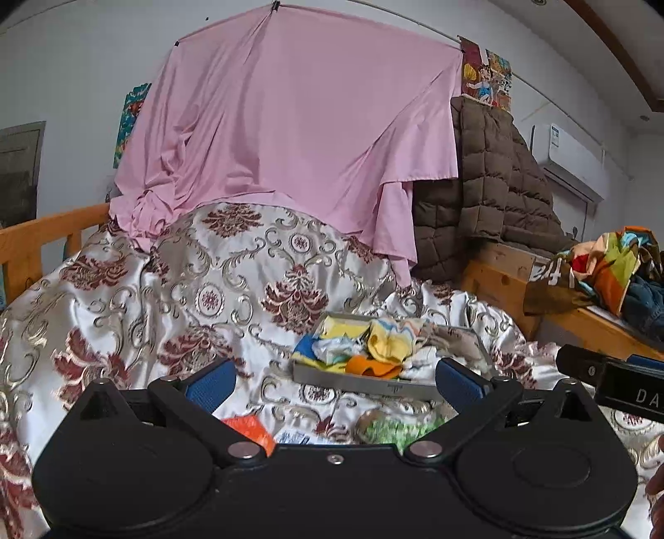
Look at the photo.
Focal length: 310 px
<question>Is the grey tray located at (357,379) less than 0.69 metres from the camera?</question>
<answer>yes</answer>
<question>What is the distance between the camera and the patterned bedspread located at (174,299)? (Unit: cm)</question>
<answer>I'd estimate 58.5 centimetres.</answer>
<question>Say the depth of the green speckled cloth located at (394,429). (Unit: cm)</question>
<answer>35.4 centimetres or so.</answer>
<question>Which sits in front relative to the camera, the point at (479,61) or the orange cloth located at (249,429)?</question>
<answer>Going with the orange cloth located at (249,429).</answer>
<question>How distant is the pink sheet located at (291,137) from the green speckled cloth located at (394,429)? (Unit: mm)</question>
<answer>About 1054 millimetres.</answer>
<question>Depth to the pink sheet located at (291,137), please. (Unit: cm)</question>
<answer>Maybe 106.7 centimetres.</answer>
